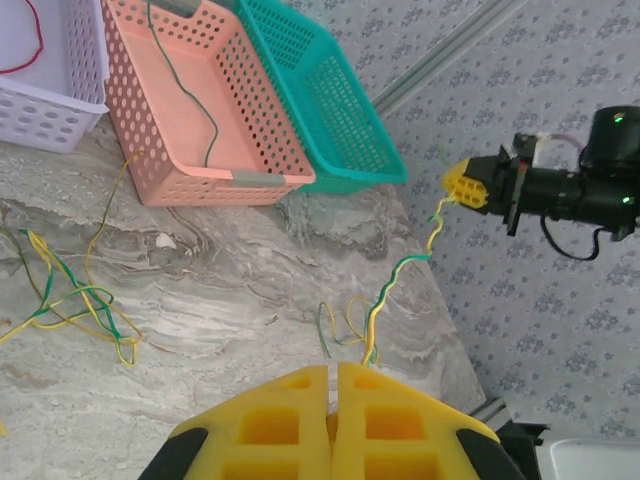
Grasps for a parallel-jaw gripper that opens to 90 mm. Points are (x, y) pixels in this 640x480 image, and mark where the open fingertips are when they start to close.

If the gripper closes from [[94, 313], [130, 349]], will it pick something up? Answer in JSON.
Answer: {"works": false, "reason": "finger_hits_object"}

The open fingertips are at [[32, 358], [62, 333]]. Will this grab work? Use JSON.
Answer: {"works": false, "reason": "misses"}

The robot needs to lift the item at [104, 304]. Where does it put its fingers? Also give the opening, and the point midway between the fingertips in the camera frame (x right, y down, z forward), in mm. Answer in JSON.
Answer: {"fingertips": [[47, 320], [136, 312]], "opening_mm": 67, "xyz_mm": [-187, 62, 318]}

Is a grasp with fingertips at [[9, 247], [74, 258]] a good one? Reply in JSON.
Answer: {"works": false, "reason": "slips"}

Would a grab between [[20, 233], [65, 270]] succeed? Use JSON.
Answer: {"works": false, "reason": "finger_hits_object"}

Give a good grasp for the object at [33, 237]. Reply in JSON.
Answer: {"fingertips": [[29, 266], [64, 250]]}

